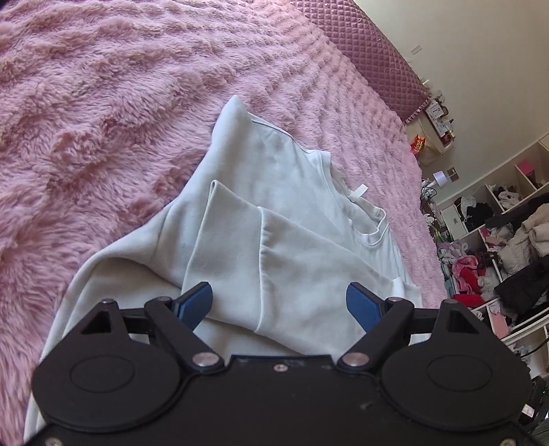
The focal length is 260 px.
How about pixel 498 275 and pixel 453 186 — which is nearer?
pixel 498 275

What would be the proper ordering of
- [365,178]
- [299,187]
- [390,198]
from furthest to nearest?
1. [390,198]
2. [365,178]
3. [299,187]

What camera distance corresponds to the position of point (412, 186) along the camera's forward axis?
3.916ft

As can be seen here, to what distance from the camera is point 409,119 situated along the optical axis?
1654 mm

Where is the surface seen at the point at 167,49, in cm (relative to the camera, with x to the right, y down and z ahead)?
(-14.2, -22.0, 24.3)

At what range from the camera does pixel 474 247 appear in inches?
78.59

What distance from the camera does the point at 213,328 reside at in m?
0.157

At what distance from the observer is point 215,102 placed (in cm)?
27.2

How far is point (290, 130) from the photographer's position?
380 millimetres

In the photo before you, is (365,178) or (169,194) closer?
(169,194)

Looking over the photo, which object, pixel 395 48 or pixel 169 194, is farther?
pixel 395 48

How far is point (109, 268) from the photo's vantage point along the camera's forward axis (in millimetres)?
121

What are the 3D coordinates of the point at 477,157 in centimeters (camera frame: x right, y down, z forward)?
(196.9, -67.7, 194.0)

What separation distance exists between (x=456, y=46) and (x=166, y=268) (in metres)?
2.426

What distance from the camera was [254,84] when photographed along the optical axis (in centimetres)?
36.8

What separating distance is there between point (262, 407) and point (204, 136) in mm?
227

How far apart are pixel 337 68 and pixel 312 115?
2.980 feet

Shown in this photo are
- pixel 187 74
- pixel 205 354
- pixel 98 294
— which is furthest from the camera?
pixel 187 74

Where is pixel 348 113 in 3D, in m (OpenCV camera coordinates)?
(0.275, -0.454, 0.945)

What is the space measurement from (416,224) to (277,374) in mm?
864

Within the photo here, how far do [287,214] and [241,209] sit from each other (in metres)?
0.070

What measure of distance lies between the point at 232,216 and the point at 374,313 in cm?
13.2

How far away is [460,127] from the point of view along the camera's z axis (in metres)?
1.791
